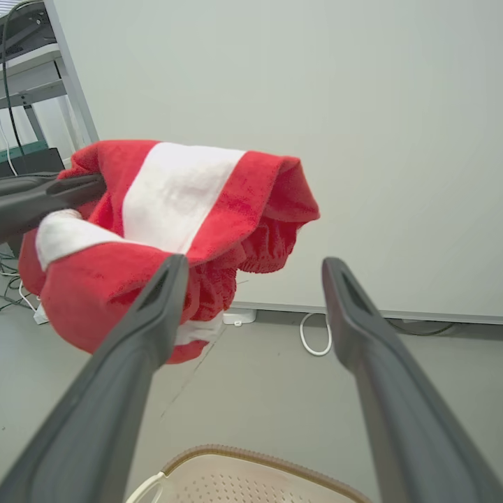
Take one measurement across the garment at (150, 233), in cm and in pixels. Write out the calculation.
Physical size ≈ 13.2 cm
Endpoints: (19, 264), (312, 196)
Size in the image = √((312 - 19)² + (264 - 196)²) = 301 px
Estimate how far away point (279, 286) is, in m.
0.830
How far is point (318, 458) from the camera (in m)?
0.573
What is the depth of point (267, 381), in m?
0.746
